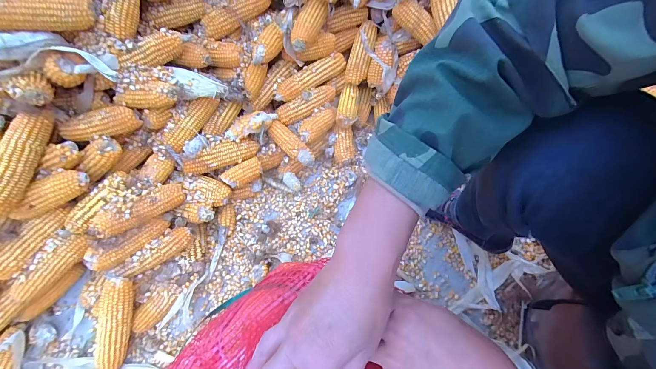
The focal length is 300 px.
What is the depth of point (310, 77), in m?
0.678
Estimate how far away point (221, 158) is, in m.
0.617
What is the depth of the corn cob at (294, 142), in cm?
67.6
